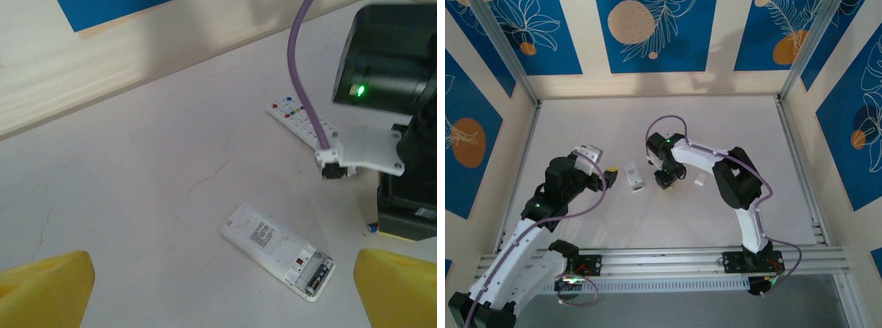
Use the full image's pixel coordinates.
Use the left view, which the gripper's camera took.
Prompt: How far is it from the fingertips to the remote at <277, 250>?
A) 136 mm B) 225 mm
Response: B

